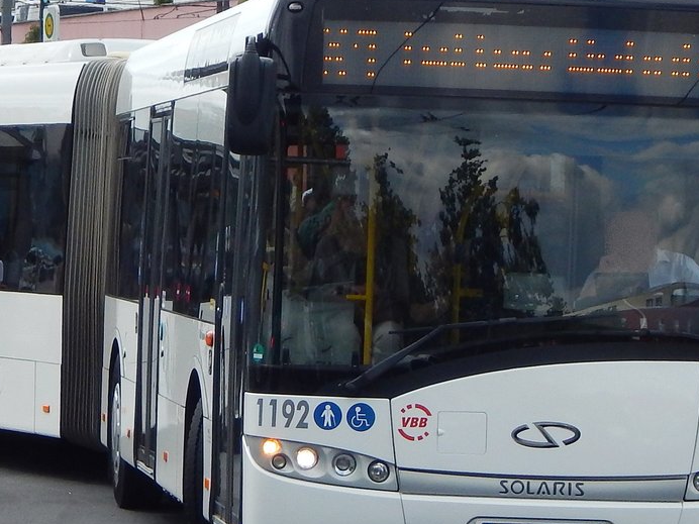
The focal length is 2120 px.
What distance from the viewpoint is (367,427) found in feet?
28.7

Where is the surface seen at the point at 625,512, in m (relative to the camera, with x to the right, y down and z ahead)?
(1.15, 1.04, 8.87)

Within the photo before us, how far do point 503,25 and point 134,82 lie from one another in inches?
167

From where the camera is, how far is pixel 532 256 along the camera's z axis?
886cm

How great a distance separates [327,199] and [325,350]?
0.63m

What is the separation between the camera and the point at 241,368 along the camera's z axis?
896 cm

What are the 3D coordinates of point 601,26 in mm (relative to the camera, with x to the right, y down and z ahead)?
(1078, -1007, 9114)

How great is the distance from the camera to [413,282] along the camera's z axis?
8.82m

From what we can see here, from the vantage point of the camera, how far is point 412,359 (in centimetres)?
878

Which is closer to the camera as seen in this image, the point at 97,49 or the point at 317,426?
the point at 317,426

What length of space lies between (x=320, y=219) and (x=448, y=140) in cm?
63

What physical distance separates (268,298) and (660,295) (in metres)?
1.65

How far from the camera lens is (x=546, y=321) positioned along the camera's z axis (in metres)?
8.87

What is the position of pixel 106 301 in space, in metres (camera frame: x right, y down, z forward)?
(-1.53, 0.25, 13.38)

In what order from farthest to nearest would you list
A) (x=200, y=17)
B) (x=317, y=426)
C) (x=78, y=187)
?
(x=200, y=17) > (x=78, y=187) > (x=317, y=426)

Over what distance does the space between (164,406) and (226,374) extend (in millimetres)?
1764

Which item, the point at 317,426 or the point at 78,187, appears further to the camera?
the point at 78,187

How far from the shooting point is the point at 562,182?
8922 millimetres

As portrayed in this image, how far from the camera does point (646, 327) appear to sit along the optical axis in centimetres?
892

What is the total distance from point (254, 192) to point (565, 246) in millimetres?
1319

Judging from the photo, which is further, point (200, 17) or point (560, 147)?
point (200, 17)

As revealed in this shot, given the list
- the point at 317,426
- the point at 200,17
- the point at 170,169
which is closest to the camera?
the point at 317,426

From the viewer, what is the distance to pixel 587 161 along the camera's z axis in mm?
8956
